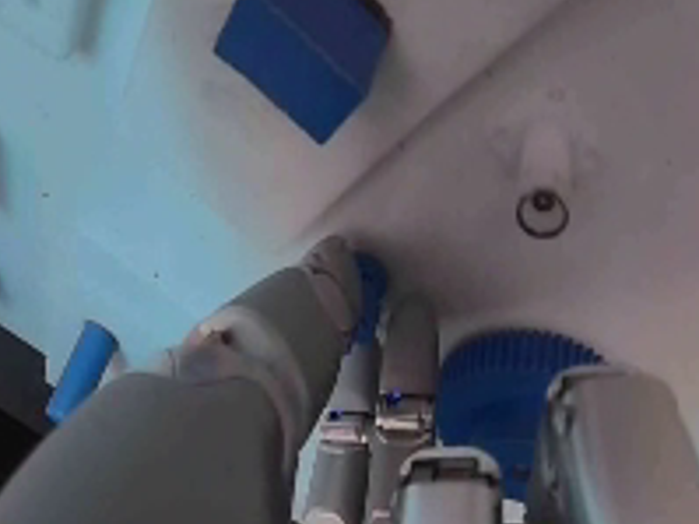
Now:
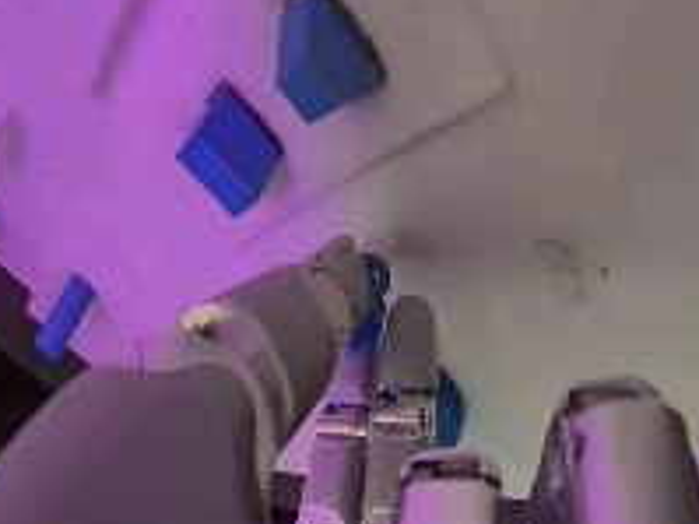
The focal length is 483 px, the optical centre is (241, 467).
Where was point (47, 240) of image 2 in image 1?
[53, 287]
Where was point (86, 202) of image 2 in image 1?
[92, 219]
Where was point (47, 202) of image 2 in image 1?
[46, 234]
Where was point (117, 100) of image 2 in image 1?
[114, 39]
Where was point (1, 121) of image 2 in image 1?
out of view
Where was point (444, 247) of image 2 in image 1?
[636, 168]
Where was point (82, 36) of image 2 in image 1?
out of view
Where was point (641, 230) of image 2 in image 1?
out of view
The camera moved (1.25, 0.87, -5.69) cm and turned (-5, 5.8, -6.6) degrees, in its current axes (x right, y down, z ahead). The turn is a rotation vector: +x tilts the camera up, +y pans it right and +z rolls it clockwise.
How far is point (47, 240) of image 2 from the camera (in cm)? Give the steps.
Same point in image 1: (53, 287)
Lens distortion: too large to triangulate
Depth: about 24.4 cm
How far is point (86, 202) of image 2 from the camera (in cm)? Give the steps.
Same point in image 1: (92, 219)
Lens distortion: too large to triangulate
Depth: about 19.4 cm
